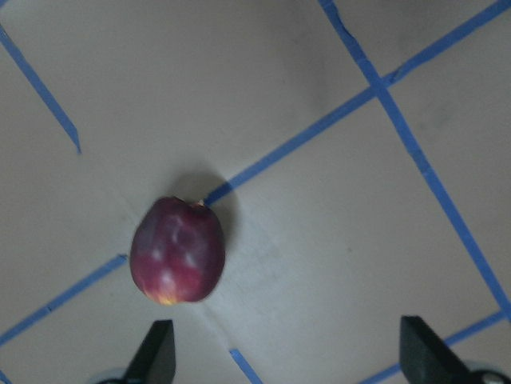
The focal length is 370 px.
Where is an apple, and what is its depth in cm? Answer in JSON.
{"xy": [178, 246], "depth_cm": 28.6}
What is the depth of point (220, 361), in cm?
37.6
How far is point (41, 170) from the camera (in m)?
0.345
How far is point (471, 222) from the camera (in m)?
0.329
